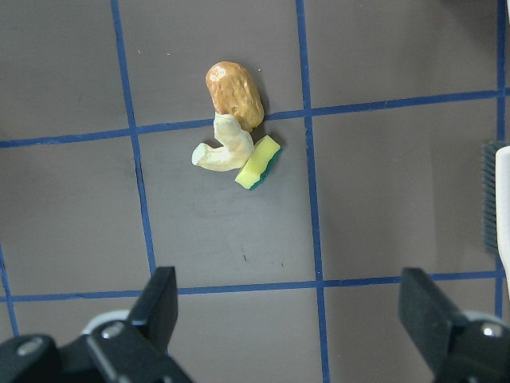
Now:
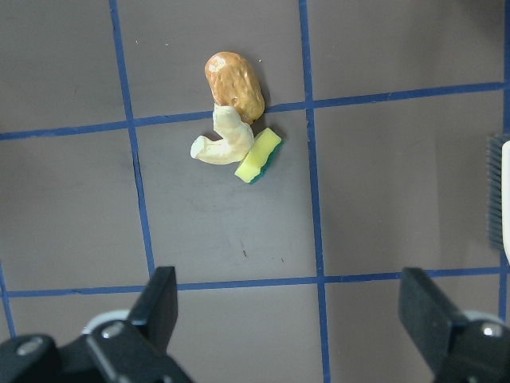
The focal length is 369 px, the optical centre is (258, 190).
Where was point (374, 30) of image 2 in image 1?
[370, 40]
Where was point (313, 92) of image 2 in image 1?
[311, 101]
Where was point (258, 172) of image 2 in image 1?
[258, 179]
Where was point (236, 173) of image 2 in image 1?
[236, 179]
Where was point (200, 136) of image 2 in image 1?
[201, 144]
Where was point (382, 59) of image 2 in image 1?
[378, 68]
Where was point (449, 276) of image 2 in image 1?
[446, 280]
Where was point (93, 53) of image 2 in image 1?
[97, 62]
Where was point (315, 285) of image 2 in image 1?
[314, 289]
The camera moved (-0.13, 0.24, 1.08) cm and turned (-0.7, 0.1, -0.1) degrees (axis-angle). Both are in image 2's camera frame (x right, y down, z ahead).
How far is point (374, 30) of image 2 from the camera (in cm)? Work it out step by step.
In image 1: (370, 40)
Lens distortion: small
With the camera's turn undone = (370, 40) rotated by (0.7, -0.1, 0.1) degrees = (370, 35)
Shift in y = 35 - 30 = 5 px, too small to triangulate
Depth ≈ 45.2 cm
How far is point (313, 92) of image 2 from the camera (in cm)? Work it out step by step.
In image 1: (311, 101)
Lens distortion: small
With the camera's turn undone = (311, 101) rotated by (0.7, -0.1, 0.1) degrees = (311, 96)
Shift in y = 96 - 92 = 4 px, too small to triangulate
Depth ≈ 46.9 cm
